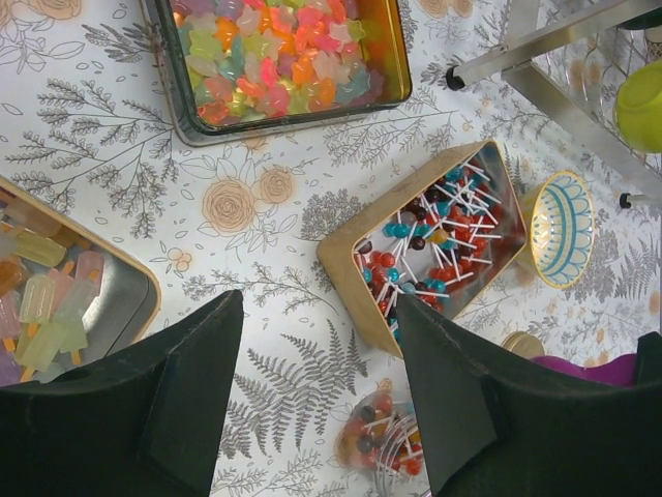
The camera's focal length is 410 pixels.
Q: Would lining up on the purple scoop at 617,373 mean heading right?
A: Yes
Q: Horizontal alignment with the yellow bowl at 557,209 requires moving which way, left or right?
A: Should be right.
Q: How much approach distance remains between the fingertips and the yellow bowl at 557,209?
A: Roughly 25.5 cm.
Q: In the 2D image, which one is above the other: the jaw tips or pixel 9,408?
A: The jaw tips appear above pixel 9,408 in the 2D image.
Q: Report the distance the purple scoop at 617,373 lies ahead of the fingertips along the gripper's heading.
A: 3.9 cm in the pointing direction.
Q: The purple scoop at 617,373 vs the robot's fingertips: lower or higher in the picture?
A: The purple scoop at 617,373 is lower in the picture.
